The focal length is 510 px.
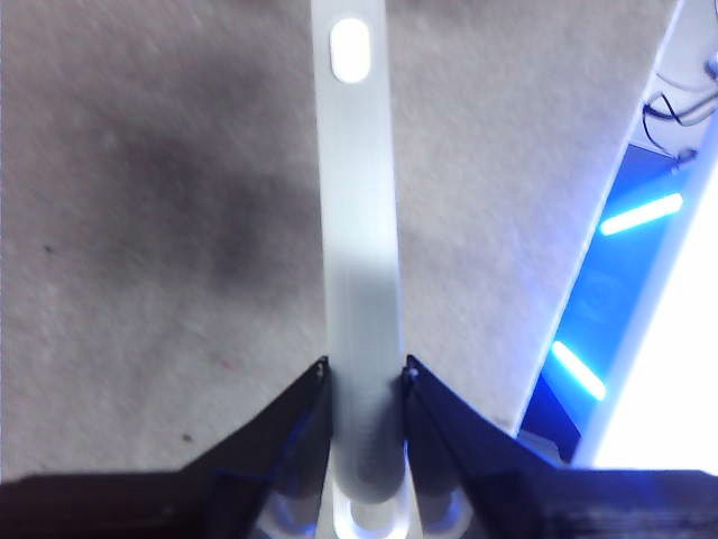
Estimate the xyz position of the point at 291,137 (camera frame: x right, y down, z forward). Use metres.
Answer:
(-0.038, -0.065, 0.251)

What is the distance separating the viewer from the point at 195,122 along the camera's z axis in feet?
0.83

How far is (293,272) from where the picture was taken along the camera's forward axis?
253 mm

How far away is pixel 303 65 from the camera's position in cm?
25.0

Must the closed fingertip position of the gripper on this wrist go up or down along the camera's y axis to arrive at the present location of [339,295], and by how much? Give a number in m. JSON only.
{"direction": "up", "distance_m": 0.021}

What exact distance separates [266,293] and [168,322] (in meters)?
0.05

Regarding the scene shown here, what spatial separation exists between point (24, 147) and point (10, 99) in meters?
0.03

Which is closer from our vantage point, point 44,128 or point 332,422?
point 332,422

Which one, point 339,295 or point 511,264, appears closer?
point 339,295

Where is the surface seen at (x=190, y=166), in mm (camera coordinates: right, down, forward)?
(-88, -52, 255)

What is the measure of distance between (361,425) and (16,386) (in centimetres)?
23.5

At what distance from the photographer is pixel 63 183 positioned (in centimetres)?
26.0

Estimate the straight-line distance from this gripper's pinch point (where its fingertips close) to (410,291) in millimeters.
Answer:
120

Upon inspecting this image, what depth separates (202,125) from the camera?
254mm

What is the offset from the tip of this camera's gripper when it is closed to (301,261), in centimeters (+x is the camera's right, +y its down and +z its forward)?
(-3.3, -3.1, 12.0)

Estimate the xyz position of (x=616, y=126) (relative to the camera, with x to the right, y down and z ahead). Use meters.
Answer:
(0.117, -0.068, 0.240)

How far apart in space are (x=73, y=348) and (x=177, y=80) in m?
0.15

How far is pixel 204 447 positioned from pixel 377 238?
194mm

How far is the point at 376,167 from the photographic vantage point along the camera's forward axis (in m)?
0.11

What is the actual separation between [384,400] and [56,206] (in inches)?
8.88

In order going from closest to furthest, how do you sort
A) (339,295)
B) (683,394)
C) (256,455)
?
(256,455) < (339,295) < (683,394)

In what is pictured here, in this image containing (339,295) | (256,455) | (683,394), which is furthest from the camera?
(683,394)

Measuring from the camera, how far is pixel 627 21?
0.24 metres

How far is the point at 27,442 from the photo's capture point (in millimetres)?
265

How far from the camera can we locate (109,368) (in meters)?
0.26

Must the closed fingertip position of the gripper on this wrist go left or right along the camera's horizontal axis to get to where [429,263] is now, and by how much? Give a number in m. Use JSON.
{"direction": "right", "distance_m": 0.030}
